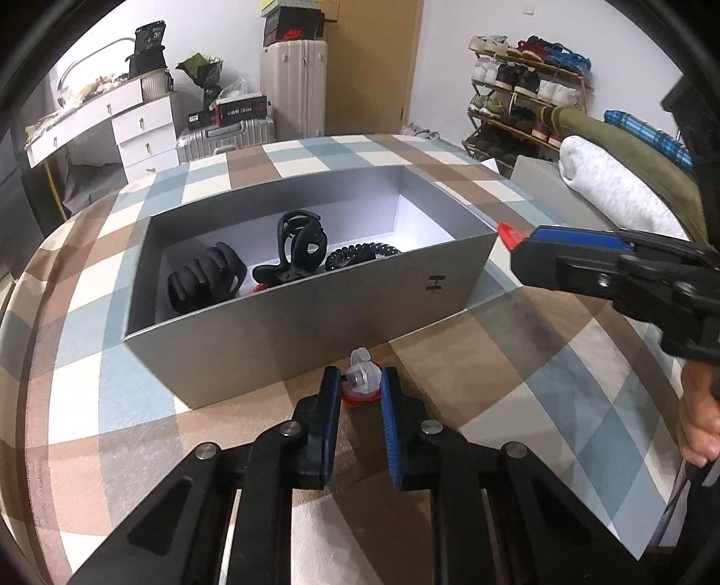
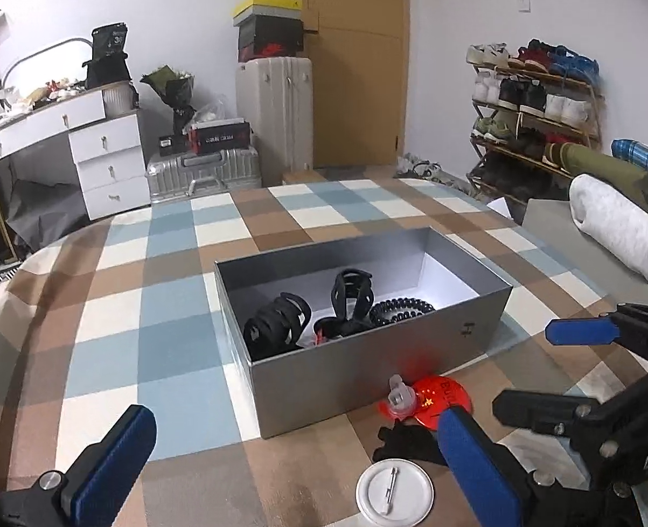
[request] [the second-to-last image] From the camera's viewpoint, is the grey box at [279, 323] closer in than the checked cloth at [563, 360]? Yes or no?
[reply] yes
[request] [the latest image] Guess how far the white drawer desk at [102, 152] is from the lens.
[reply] Along the camera's viewing axis, the white drawer desk at [102, 152] is 48.2 in out.
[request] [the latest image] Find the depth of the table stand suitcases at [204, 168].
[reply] The depth of the table stand suitcases at [204, 168] is 49.9 in.
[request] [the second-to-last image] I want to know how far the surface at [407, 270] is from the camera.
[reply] The camera is separated from the surface at [407, 270] by 4.7 in.
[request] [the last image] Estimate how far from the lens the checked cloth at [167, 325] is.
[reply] The depth of the checked cloth at [167, 325] is 9.8 in.
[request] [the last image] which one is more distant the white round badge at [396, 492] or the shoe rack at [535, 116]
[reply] Seen from the camera, of the white round badge at [396, 492] and the shoe rack at [535, 116] the further one is the shoe rack.
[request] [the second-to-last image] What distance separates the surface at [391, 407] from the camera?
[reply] The surface at [391, 407] lies at roughly 3.6 in from the camera.
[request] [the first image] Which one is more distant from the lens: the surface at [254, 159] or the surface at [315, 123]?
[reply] Between the surface at [254, 159] and the surface at [315, 123], the greater distance from the camera belongs to the surface at [315, 123].
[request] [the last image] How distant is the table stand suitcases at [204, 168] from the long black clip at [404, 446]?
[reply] A straight line from the long black clip at [404, 446] to the table stand suitcases at [204, 168] would be 52.2 in long.
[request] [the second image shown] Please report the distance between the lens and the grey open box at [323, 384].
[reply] The grey open box at [323, 384] has a depth from the camera of 6.5 in.
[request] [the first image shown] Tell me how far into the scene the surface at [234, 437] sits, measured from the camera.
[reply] Relative to the camera, the surface at [234, 437] sits at a depth of 4.5 in.
